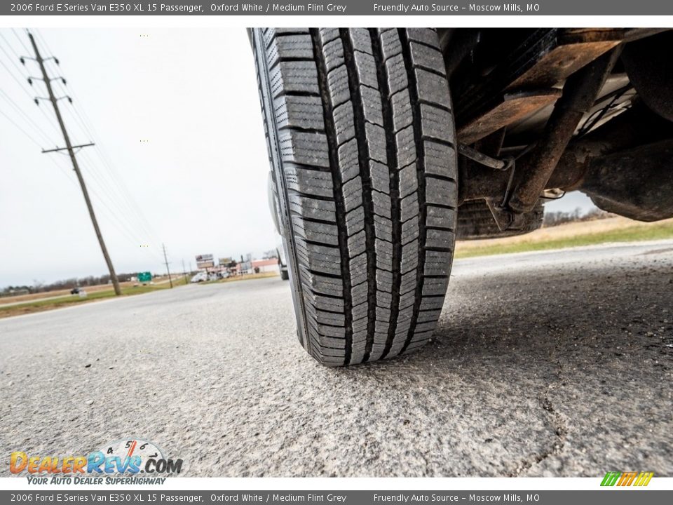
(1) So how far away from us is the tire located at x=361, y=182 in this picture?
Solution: 19.2 inches
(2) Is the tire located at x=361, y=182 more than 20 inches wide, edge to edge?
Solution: No
